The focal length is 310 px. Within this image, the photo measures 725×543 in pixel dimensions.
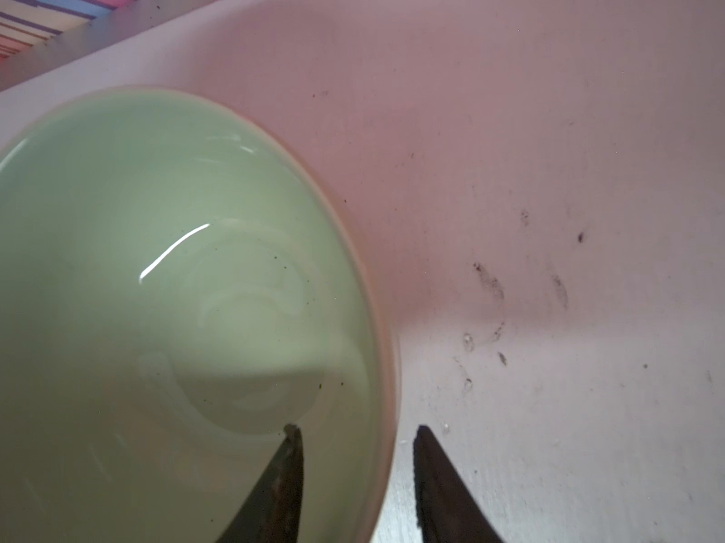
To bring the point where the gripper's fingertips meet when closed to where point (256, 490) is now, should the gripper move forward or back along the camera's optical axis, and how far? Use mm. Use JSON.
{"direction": "back", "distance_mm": 25}

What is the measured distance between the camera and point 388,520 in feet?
0.454

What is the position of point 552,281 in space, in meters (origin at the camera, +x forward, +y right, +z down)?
(0.123, 0.077, 0.004)

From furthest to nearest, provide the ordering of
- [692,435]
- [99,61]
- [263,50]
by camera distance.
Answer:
[99,61] > [263,50] > [692,435]

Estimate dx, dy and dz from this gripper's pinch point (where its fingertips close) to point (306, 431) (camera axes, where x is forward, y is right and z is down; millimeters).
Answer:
(35, -22, 14)

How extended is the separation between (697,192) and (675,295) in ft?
0.119

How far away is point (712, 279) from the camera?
0.112 metres

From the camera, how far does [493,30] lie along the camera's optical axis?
0.417 feet

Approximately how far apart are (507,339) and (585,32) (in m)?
0.118

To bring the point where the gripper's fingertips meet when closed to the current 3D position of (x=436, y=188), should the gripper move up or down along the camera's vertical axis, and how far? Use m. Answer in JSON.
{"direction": "up", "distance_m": 0.084}

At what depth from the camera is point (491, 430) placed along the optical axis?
0.128 m

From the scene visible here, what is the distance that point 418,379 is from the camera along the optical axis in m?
0.135

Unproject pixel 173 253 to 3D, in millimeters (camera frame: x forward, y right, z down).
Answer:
(124, -78, -7)

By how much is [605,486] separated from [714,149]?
0.410ft

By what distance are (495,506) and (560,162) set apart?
0.136 meters

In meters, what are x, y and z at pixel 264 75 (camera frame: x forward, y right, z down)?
(0.149, -0.049, -0.091)

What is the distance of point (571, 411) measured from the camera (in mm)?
122

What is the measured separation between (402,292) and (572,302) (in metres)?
0.068

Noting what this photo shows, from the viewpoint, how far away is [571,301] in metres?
0.122

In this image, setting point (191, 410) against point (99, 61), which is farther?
point (99, 61)

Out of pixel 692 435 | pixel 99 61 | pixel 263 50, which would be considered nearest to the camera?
pixel 692 435

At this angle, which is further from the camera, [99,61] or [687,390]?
[99,61]

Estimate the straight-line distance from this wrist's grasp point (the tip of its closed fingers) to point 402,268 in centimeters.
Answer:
6.8

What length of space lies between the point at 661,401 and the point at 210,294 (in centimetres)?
18.2

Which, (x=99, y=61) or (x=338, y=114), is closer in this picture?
(x=338, y=114)

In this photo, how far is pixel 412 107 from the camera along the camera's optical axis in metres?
0.134

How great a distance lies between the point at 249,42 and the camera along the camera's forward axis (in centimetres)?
15.1
